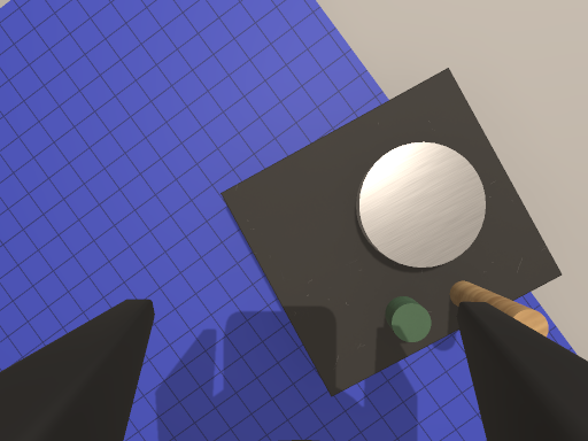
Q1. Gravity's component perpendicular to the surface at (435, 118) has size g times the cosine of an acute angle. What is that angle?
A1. About 0 degrees.

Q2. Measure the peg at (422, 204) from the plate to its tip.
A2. About 1.4 cm.

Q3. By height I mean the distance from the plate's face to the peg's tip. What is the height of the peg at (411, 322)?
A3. About 1.7 cm.

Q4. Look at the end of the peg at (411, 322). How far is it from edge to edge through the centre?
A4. About 1.5 cm.

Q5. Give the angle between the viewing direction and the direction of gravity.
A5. About 2 degrees.

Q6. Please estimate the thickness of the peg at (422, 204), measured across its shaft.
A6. About 4.9 cm.

